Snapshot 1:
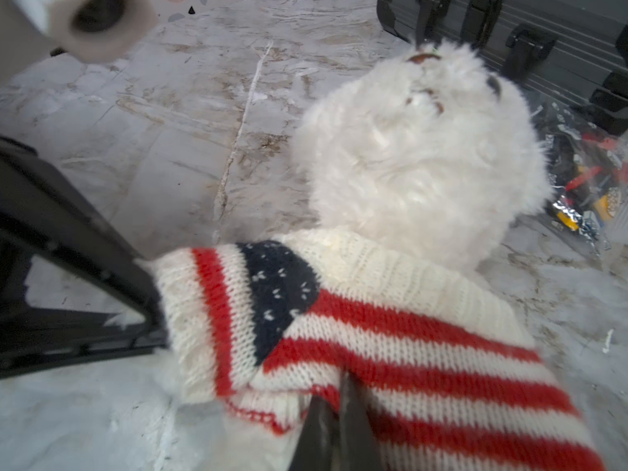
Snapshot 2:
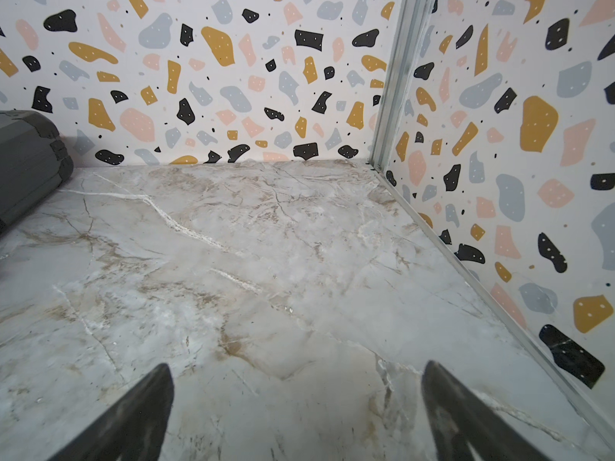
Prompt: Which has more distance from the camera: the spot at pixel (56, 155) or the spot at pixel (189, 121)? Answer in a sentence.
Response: The farther one is the spot at pixel (189, 121).

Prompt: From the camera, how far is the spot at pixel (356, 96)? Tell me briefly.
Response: Roughly 21.2 in from the viewpoint.

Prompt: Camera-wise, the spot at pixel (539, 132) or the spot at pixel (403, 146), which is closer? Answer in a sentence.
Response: It's the spot at pixel (539, 132).

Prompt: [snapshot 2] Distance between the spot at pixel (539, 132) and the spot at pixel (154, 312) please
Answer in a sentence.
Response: That's roughly 18.2 in.

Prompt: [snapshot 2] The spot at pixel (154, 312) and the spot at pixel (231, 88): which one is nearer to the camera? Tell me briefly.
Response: the spot at pixel (154, 312)

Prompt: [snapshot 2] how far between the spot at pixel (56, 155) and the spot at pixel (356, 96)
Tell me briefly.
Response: About 21.1 in apart.

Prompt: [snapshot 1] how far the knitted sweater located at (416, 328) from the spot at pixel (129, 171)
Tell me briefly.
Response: About 10.9 in, straight-line.

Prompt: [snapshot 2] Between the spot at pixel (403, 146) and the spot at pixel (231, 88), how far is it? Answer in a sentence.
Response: My estimate is 14.1 in.

